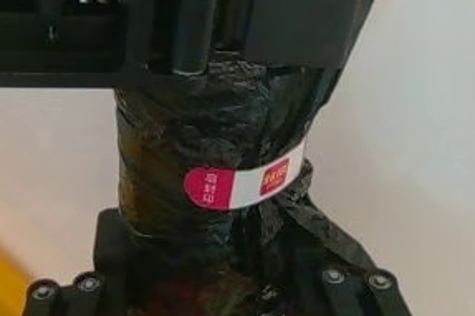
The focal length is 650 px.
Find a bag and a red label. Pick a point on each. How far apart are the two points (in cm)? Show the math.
Bag: pixel (212, 123), depth ≈ 13.3 cm
Red label: pixel (237, 182), depth ≈ 14.2 cm
Offset in the image plane ≈ 1.5 cm
Depth offset = 14.2 - 13.3 = 0.9 cm
Distance = √(offset in the image plane² + depth offset²) = √(1.5² + 0.9²) = 1.7 cm
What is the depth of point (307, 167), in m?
0.155
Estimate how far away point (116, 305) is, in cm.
14.3
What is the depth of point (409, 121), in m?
0.203
